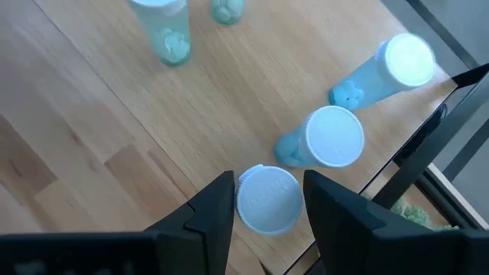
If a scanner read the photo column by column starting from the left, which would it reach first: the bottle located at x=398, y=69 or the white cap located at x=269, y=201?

the white cap

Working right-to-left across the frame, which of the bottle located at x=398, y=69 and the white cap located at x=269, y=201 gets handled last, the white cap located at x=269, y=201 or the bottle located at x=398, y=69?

the white cap

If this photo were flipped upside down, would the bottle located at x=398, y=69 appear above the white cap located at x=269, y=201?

no

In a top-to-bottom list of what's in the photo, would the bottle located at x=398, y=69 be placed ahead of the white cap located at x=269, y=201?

yes

